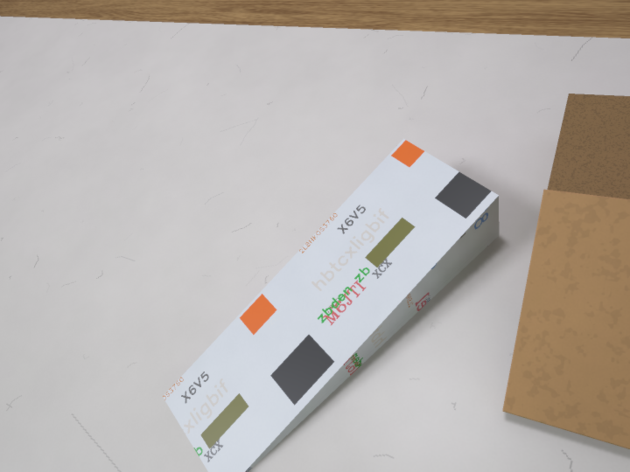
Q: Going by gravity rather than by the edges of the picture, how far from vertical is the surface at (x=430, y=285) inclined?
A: About 0 degrees.
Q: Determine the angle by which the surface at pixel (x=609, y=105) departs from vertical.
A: About 90 degrees.
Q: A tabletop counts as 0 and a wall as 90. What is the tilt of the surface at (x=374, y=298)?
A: About 10 degrees.
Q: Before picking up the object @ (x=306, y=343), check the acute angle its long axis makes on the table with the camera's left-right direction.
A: About 39 degrees.
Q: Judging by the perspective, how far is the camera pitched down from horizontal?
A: About 52 degrees.
